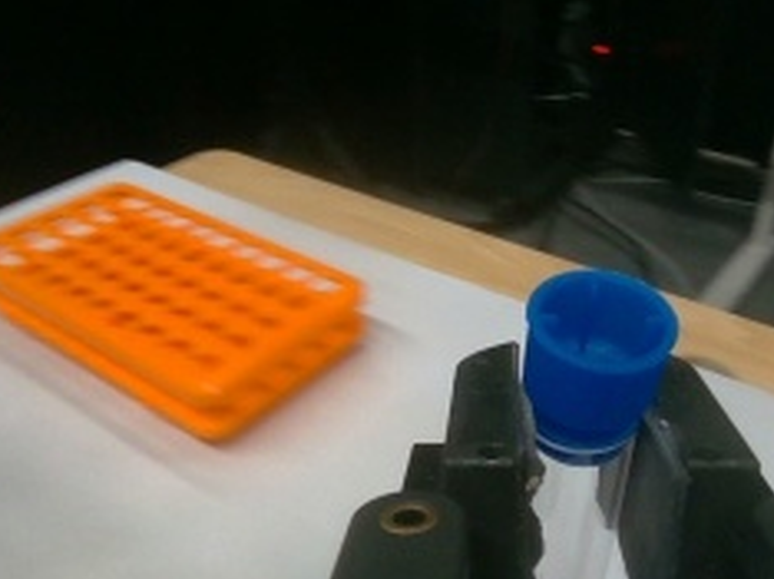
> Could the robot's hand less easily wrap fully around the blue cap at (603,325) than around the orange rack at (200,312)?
No
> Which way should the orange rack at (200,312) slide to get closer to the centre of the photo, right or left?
Right
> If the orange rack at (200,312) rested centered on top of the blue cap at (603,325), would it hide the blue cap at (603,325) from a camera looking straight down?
Yes
